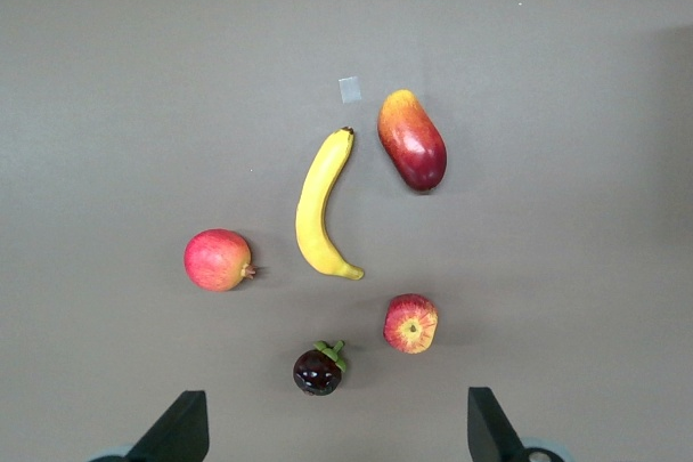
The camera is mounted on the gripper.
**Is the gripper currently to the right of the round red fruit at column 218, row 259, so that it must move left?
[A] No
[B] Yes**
[B] Yes

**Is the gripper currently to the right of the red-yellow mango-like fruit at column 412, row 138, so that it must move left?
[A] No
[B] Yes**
[A] No

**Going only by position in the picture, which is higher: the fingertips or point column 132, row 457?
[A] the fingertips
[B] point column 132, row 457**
[A] the fingertips

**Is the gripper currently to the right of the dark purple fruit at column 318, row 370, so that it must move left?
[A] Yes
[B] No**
[A] Yes

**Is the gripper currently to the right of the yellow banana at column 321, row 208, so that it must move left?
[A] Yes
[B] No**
[A] Yes

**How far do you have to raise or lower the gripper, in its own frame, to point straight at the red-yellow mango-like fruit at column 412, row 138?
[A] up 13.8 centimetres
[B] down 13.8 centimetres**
[A] up 13.8 centimetres

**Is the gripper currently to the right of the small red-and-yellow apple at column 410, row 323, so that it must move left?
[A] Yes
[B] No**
[B] No

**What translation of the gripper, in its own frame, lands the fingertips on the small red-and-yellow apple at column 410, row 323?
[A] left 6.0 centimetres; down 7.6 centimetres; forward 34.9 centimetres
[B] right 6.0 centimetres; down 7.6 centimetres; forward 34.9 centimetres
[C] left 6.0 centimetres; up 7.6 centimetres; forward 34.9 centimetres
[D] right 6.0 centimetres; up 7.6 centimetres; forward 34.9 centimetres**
[B] right 6.0 centimetres; down 7.6 centimetres; forward 34.9 centimetres

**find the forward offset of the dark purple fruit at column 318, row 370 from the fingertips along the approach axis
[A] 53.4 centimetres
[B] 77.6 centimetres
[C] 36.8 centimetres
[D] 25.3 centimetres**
[C] 36.8 centimetres

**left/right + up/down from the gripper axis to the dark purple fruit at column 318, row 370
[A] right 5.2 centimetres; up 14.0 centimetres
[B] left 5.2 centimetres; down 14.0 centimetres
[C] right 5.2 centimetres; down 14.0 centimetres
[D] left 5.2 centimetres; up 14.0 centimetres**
[B] left 5.2 centimetres; down 14.0 centimetres

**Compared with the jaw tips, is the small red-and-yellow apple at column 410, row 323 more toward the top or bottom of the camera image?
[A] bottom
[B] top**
[B] top

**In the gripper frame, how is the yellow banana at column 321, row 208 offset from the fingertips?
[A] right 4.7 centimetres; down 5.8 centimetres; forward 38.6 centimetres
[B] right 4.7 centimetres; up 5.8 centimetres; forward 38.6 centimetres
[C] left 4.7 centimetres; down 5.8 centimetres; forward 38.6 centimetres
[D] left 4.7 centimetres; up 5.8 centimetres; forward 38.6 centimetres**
[D] left 4.7 centimetres; up 5.8 centimetres; forward 38.6 centimetres

